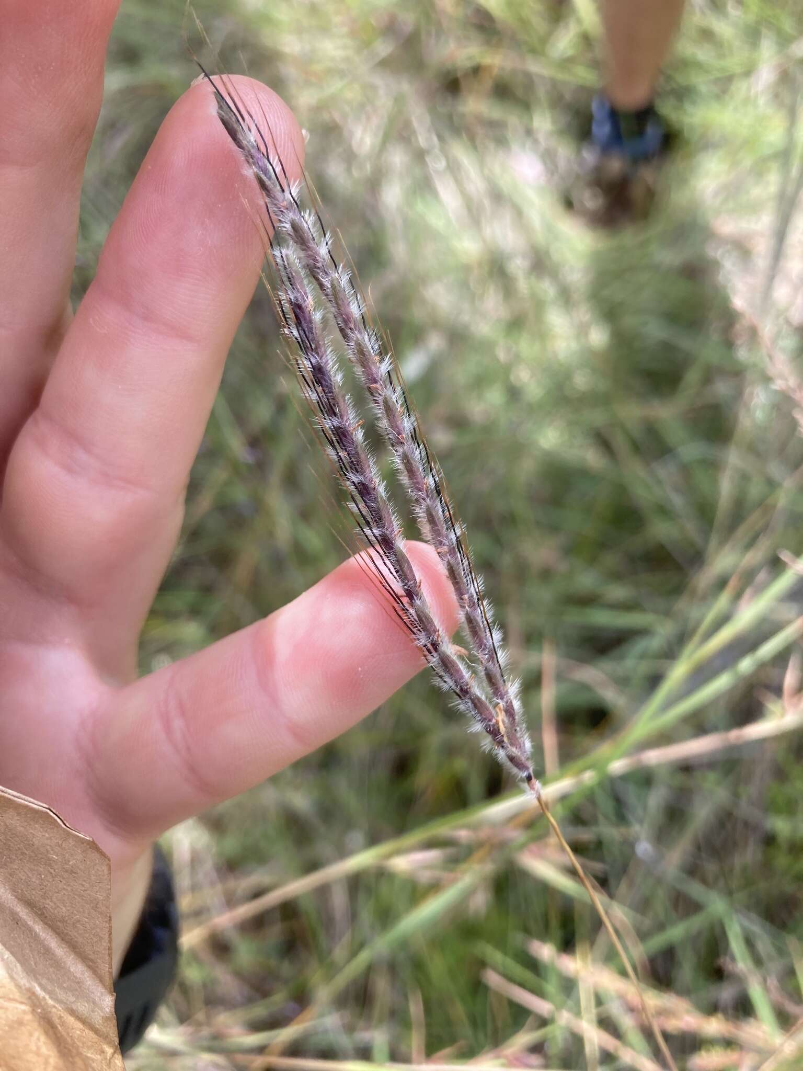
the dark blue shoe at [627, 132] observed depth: 1.58 m
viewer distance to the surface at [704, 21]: 1.57 m
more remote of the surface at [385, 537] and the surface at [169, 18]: The surface at [169, 18]
